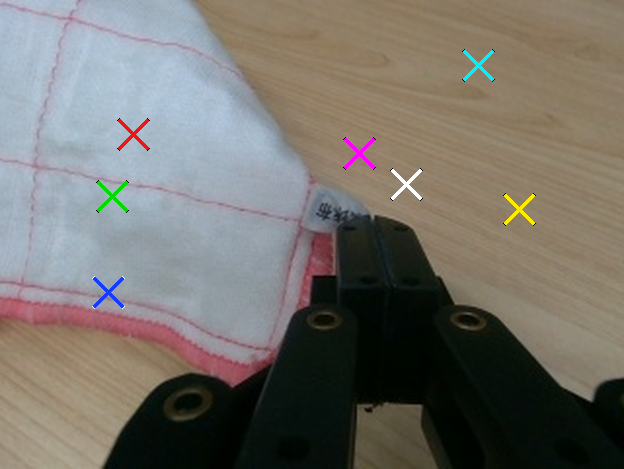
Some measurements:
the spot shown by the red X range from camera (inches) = 6
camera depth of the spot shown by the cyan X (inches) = 8
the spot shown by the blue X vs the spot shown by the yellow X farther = spot shown by the yellow X
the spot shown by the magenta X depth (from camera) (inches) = 7
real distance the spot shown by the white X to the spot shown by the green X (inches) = 4
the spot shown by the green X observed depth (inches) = 6
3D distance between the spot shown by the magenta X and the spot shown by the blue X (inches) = 4
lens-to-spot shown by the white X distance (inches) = 7
